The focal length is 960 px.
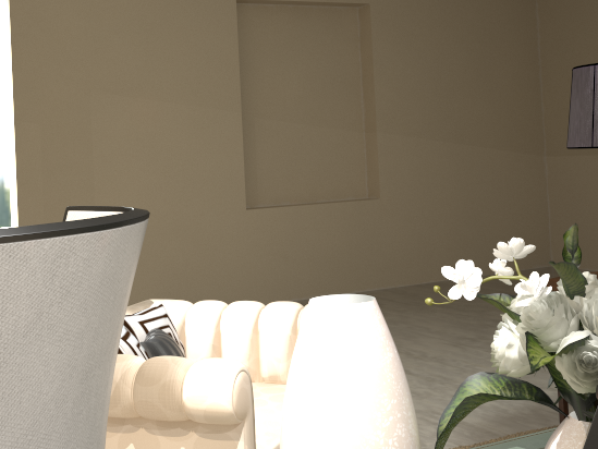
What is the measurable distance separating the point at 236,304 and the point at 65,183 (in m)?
3.00

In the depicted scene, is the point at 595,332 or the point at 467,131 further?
the point at 467,131

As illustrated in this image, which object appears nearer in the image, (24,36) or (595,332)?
(595,332)

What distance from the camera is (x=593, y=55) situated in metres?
6.89

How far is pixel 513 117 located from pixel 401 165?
3.59 feet

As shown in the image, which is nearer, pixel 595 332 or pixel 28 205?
pixel 595 332

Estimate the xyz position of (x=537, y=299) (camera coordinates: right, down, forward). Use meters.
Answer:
(0.42, 0.13, 1.74)

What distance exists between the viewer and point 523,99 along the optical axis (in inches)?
286

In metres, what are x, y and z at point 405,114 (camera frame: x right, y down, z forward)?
(0.74, -0.76, 6.70)

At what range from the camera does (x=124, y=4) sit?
561cm

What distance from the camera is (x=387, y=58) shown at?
6601mm

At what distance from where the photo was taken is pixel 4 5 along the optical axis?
17.5 feet

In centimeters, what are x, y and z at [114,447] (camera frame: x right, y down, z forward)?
(-39, 47, 211)

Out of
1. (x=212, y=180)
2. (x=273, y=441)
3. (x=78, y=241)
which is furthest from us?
(x=212, y=180)

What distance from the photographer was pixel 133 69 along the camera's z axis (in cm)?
566

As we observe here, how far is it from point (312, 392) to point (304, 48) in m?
4.92

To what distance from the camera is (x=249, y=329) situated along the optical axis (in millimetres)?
2698

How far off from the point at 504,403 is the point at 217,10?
10.6 ft

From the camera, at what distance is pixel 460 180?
6.97 m

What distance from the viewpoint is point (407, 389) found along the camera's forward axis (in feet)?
5.87

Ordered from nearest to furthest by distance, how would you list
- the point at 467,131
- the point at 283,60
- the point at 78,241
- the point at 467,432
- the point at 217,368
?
the point at 78,241 → the point at 217,368 → the point at 467,432 → the point at 283,60 → the point at 467,131

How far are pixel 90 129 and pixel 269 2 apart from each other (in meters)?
1.51

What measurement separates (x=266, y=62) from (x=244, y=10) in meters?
0.37
